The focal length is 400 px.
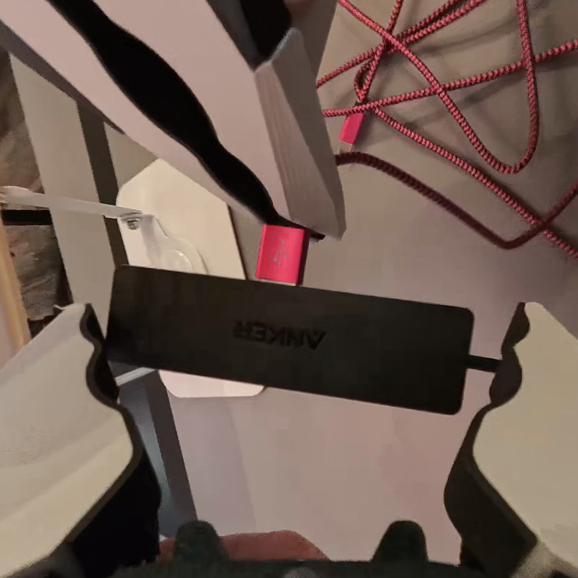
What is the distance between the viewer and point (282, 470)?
13.23 inches

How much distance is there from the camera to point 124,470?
0.067m

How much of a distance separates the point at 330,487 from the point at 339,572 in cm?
28.6

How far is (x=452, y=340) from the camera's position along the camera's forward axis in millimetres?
107

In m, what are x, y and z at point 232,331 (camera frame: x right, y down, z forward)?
(-0.016, 0.014, 0.115)

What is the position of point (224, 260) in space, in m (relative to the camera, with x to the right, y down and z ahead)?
(-0.053, -0.021, 0.340)

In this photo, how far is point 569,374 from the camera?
0.275 feet

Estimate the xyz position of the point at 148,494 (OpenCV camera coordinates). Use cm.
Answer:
(-2.6, 3.9, 7.1)

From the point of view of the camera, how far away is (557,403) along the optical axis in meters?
0.077

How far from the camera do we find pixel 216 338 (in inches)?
4.56

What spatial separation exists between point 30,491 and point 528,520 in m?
0.079

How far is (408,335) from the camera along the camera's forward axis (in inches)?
4.29

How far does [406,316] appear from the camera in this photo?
10.9cm

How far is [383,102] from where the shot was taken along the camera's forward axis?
228mm
